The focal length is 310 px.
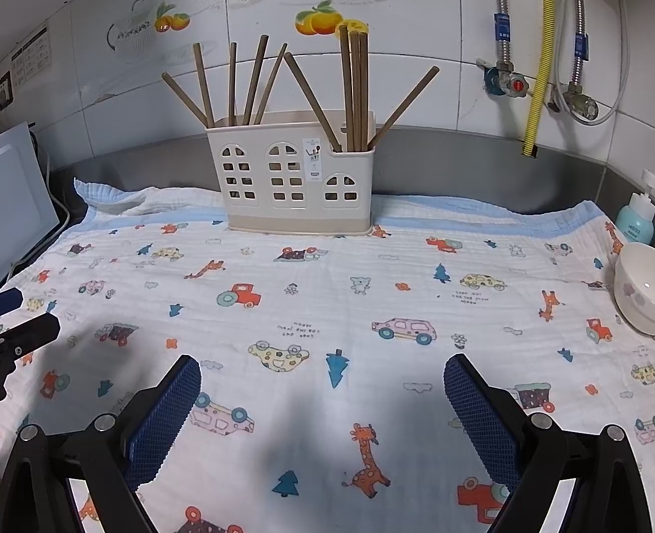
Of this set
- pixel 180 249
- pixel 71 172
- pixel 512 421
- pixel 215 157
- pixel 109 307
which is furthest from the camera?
pixel 71 172

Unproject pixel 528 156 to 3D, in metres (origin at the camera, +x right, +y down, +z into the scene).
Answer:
(0.313, -0.171, 0.386)

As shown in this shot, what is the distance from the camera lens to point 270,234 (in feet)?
1.279

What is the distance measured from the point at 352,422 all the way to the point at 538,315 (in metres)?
0.214

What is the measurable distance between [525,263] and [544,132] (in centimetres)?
24.3

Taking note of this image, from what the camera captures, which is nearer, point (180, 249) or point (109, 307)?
point (109, 307)

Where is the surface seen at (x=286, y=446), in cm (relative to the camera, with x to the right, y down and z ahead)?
(-2.7, 11.9, 17.9)

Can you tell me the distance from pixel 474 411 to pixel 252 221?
358mm

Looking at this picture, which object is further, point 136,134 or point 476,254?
point 136,134

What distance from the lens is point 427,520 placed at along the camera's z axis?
13.2 cm

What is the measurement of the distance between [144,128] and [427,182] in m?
0.480

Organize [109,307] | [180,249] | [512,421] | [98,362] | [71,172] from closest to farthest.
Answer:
1. [512,421]
2. [98,362]
3. [109,307]
4. [180,249]
5. [71,172]

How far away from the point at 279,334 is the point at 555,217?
436 millimetres

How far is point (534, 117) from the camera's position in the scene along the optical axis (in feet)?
1.158

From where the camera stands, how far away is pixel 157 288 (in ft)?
1.014

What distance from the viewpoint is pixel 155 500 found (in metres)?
0.138

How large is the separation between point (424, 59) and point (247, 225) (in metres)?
0.339

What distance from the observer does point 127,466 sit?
0.049 meters

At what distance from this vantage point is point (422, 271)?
1.054 feet

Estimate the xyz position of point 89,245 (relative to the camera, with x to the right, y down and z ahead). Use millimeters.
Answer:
(-389, -36, 396)

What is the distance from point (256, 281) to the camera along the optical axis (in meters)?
0.316

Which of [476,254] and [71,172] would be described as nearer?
[476,254]

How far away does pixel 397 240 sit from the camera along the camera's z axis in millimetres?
370
